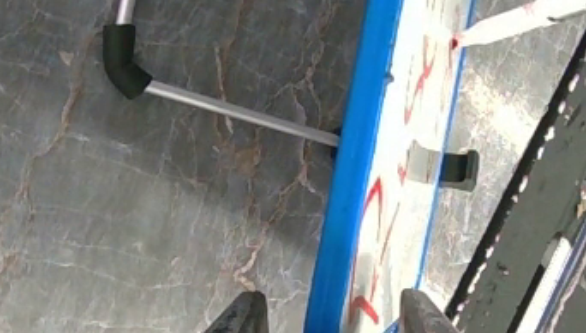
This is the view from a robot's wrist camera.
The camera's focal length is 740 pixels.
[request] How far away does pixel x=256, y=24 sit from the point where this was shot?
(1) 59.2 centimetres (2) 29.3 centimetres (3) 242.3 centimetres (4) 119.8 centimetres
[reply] 2
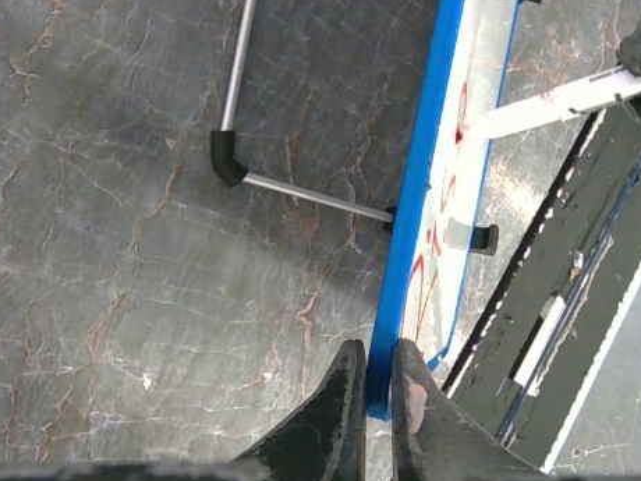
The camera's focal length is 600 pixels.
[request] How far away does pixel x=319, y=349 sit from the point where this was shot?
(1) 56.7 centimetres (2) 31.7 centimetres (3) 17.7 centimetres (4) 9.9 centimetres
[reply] 2
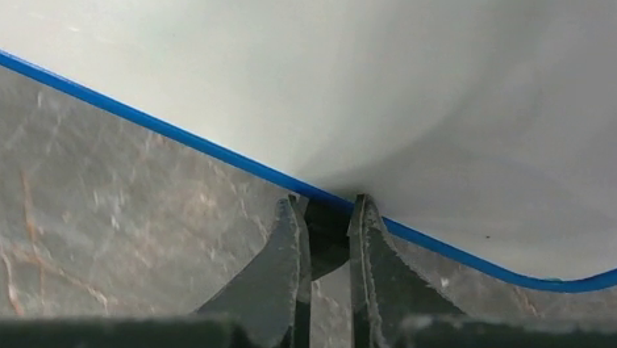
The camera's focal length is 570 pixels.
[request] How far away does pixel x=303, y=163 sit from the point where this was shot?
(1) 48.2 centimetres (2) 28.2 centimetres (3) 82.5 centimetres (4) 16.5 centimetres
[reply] 4
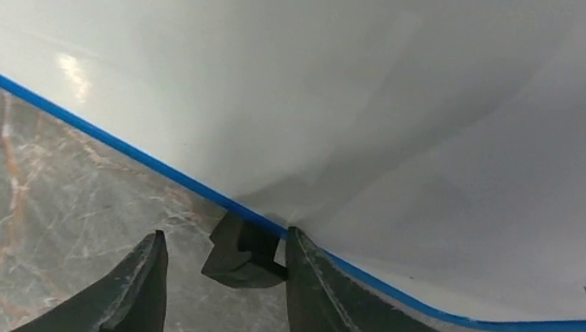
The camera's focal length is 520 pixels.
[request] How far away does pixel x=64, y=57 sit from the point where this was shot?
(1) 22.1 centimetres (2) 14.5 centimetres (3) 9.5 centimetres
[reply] 2
